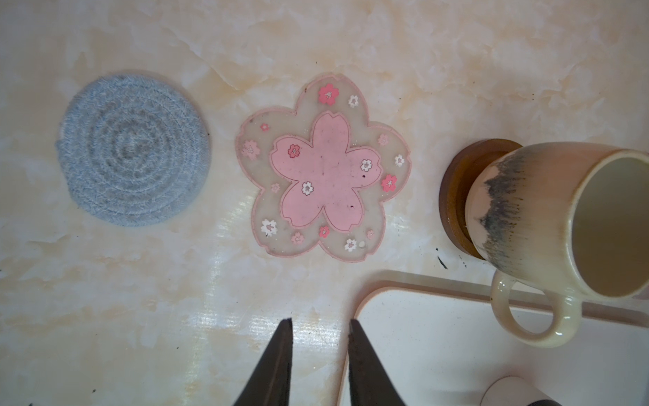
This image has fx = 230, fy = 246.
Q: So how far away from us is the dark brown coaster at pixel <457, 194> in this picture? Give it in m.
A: About 0.22 m.
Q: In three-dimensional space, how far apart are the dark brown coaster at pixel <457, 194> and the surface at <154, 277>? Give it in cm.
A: About 27 cm.
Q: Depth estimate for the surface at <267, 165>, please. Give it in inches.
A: About 8 in.
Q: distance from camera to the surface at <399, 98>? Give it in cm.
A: About 21 cm.
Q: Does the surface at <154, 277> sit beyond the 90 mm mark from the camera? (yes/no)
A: Yes.
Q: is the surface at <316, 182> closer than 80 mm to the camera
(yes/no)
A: No.
